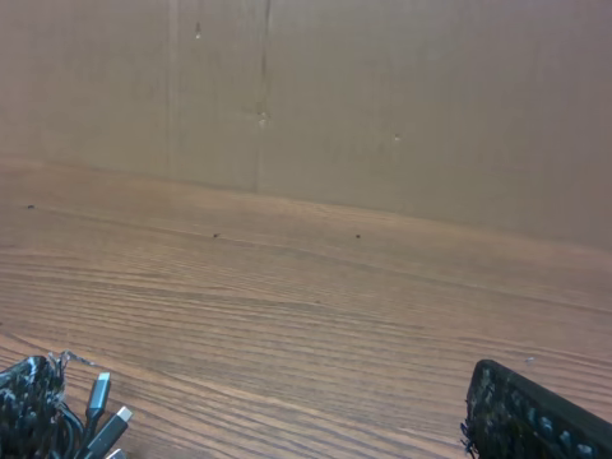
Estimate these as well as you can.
Depth reading at the spot at pixel (320,179)?
A. 410 millimetres B. 627 millimetres C. 961 millimetres D. 267 millimetres
=> B
Depth reading at the spot at pixel (569,209)?
A. 594 millimetres B. 130 millimetres C. 278 millimetres D. 61 millimetres
=> A
Depth reading at the spot at pixel (226,329)?
A. 2402 millimetres B. 682 millimetres C. 1279 millimetres D. 363 millimetres
=> D
Depth reading at the spot at pixel (415,260)?
A. 510 millimetres B. 166 millimetres C. 291 millimetres D. 95 millimetres
=> A
Depth reading at the spot at pixel (181,232)?
A. 306 millimetres B. 511 millimetres C. 110 millimetres D. 183 millimetres
=> B
